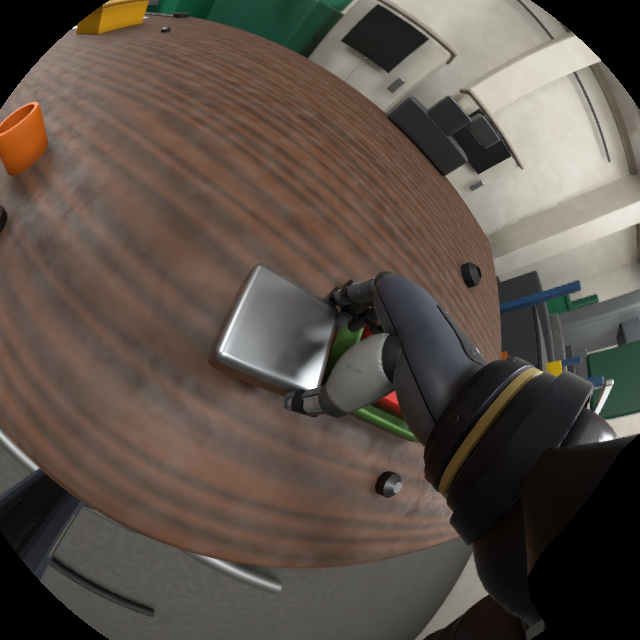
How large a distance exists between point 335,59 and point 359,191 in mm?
2496

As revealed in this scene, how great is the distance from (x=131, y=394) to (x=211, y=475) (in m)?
0.114

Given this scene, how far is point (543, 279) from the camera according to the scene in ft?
12.092

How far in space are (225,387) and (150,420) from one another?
88 mm

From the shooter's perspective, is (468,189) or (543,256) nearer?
(468,189)

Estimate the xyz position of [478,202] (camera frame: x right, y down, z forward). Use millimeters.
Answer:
(3086, -2288, 3345)

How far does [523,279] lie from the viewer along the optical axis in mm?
2069

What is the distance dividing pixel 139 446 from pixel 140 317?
12.9cm

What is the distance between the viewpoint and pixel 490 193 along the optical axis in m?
3.056

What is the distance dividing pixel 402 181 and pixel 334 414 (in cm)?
66.9

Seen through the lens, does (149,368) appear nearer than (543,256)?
Yes

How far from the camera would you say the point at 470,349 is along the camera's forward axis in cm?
7.8

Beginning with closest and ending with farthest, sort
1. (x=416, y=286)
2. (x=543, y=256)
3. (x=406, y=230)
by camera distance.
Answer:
(x=416, y=286), (x=406, y=230), (x=543, y=256)

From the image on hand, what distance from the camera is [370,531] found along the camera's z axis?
258mm

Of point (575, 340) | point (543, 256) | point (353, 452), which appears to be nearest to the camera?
point (353, 452)

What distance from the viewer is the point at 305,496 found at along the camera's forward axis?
22.7 centimetres

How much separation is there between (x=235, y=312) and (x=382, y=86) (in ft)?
8.874

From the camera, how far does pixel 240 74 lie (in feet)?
1.090

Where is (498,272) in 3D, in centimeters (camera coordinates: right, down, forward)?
(348.9, -92.8, 350.6)

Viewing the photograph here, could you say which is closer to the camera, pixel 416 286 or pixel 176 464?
pixel 416 286

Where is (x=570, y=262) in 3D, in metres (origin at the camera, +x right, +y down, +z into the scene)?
(5.718, -1.312, 2.890)

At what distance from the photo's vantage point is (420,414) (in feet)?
0.232

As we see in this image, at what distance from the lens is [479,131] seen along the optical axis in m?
0.580
